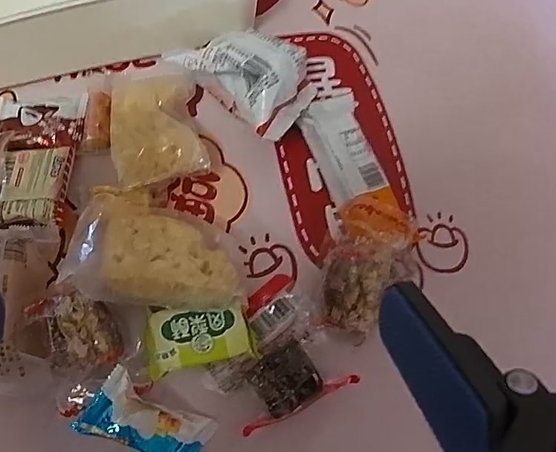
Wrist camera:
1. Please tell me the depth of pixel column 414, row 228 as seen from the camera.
0.283 metres.
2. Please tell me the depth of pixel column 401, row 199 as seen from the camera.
0.331 metres.
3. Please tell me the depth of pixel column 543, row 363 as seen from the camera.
0.295 metres.
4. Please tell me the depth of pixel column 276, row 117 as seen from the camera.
0.299 metres.
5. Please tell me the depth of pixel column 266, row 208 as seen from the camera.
0.322 metres.
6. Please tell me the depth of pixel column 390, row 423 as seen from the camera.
0.278 metres.
